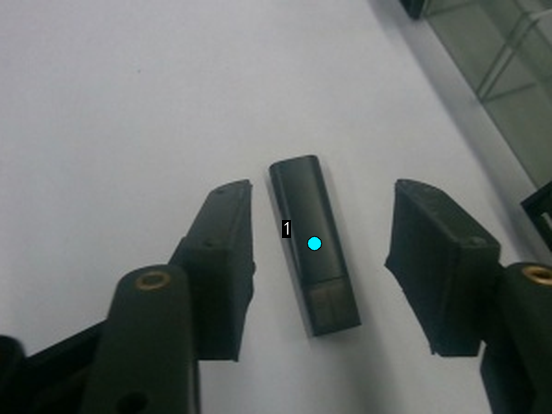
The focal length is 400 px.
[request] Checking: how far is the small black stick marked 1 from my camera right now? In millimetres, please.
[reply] 132 mm
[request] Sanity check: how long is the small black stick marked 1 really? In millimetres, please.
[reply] 60 mm
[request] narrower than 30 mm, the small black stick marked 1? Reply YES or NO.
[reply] YES
